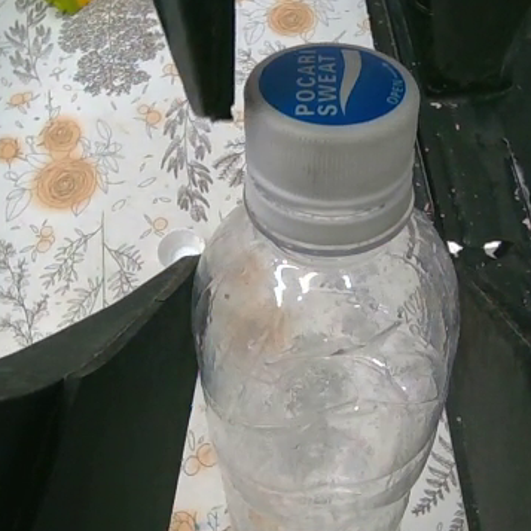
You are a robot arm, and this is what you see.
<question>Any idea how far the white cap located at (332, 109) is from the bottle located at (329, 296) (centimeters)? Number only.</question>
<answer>3.6</answer>
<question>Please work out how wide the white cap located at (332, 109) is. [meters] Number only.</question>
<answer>0.028</answer>
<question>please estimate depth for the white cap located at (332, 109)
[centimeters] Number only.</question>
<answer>9.2</answer>
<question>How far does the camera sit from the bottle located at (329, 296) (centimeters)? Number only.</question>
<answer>10.9</answer>
